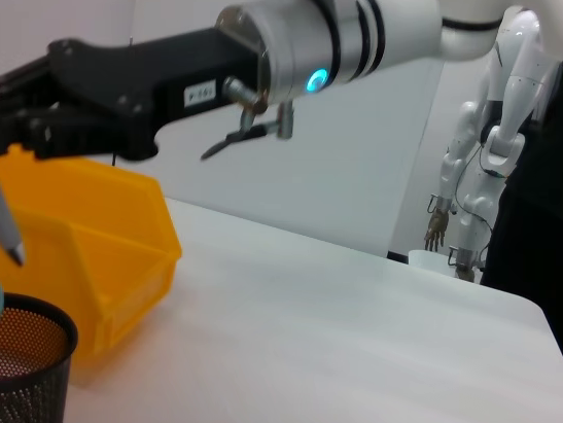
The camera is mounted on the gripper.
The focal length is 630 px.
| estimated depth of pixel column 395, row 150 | 81 cm |
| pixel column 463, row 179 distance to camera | 212 cm |
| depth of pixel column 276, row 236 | 82 cm |
